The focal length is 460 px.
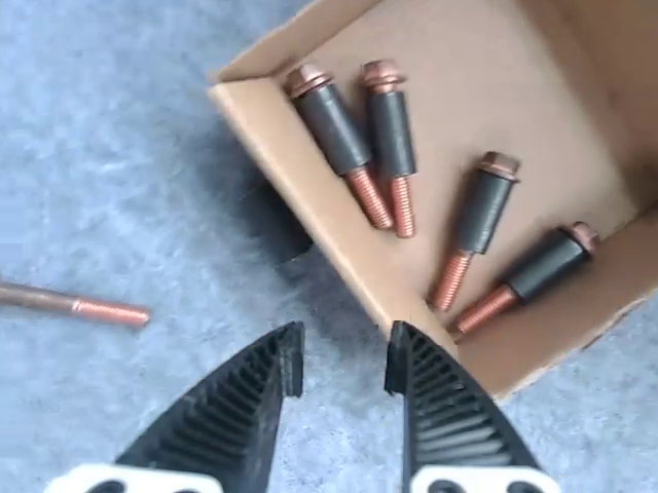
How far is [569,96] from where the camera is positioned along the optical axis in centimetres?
21.3

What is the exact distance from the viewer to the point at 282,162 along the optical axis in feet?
0.516

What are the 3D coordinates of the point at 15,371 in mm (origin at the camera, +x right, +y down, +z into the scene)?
(-146, 56, 208)

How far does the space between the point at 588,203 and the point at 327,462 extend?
0.180 m

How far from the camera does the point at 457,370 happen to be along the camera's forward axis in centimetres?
10.4

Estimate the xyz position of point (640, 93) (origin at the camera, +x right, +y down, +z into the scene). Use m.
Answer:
(0.120, -0.061, 0.187)

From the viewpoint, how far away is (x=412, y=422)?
0.285 ft

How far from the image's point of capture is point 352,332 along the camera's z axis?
0.729 ft

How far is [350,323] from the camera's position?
22.2 cm

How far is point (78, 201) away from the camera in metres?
0.200

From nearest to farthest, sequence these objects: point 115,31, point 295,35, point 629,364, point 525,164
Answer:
point 295,35
point 115,31
point 525,164
point 629,364

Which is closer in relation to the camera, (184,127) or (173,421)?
(173,421)

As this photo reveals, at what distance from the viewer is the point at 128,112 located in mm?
197

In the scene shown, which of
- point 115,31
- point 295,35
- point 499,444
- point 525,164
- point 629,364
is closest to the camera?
point 499,444

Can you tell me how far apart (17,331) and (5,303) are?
0.051 feet

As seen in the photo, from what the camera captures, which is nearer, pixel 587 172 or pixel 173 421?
pixel 173 421

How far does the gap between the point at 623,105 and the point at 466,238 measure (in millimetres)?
87

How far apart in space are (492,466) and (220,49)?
18.6 cm

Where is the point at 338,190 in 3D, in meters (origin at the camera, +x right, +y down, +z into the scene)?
(-0.001, -0.023, 0.193)

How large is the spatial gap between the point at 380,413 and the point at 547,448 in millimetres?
92

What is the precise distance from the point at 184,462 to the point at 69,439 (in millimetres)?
179

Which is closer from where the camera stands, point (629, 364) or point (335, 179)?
point (335, 179)

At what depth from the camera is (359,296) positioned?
0.539ft
